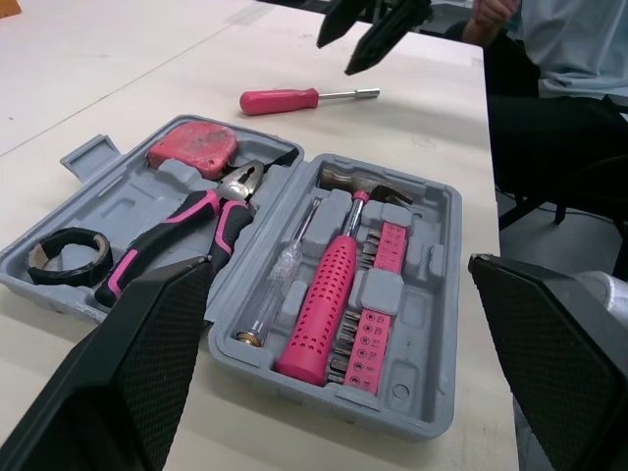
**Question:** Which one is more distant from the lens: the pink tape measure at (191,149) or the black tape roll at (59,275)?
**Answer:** Farther: the pink tape measure

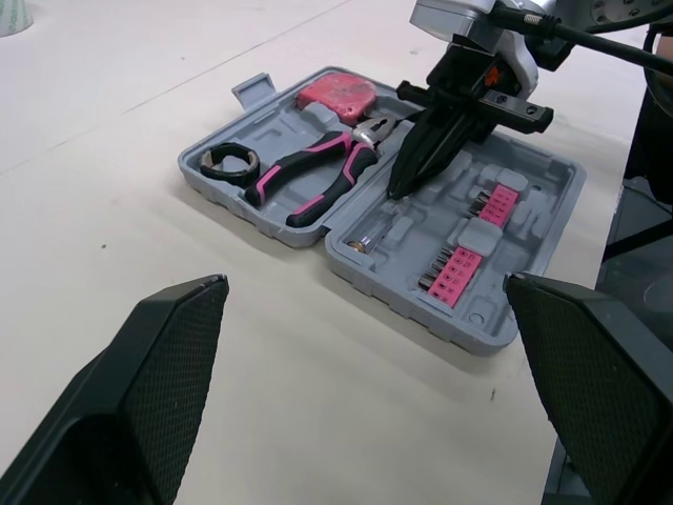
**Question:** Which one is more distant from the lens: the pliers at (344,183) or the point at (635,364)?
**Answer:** Farther: the pliers at (344,183)

